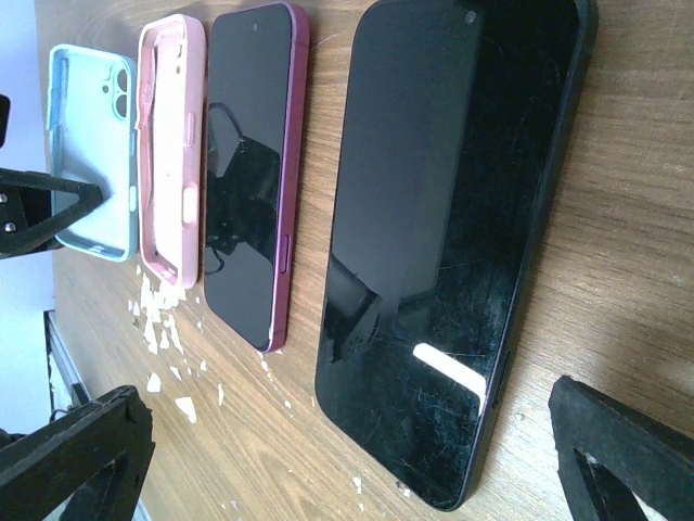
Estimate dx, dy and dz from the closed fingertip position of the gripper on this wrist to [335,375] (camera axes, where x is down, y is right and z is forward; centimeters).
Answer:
(0.9, -0.5, 6.4)

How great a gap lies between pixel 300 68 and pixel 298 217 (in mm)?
57

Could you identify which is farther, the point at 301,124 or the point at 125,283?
the point at 125,283

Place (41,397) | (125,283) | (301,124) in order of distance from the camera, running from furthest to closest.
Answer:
1. (41,397)
2. (125,283)
3. (301,124)

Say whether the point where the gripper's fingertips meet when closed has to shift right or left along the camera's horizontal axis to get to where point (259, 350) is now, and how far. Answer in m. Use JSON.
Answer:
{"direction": "left", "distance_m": 0.042}

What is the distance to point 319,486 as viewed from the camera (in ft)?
0.62

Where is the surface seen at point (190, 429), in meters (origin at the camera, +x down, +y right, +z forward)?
(0.116, -0.110, 0.294)

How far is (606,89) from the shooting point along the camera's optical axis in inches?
3.65

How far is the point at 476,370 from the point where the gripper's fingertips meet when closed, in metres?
0.04

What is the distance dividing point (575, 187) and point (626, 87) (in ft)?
0.07

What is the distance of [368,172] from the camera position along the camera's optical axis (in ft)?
0.44

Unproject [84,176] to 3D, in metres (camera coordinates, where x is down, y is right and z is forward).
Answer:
(-0.068, -0.211, 0.335)

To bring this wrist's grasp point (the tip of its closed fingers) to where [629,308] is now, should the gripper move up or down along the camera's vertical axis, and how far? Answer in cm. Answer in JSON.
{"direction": "up", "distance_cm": 2.2}

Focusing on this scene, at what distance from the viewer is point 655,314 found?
3.56 inches

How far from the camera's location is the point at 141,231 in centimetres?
29.2

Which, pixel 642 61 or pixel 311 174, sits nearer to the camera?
pixel 642 61

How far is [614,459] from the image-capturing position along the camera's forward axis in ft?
0.24

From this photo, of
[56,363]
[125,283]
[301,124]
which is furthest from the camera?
[56,363]

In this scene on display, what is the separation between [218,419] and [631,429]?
0.24 m

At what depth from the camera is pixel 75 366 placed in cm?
59.7

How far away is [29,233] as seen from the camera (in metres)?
0.30

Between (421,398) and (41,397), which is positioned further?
(41,397)

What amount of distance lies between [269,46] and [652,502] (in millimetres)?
173

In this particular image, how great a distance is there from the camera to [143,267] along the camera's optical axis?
329 mm

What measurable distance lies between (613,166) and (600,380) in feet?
0.16

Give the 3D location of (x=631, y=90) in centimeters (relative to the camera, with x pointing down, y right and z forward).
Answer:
(-3.7, 6.0, 9.0)

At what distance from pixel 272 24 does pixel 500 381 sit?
148 millimetres
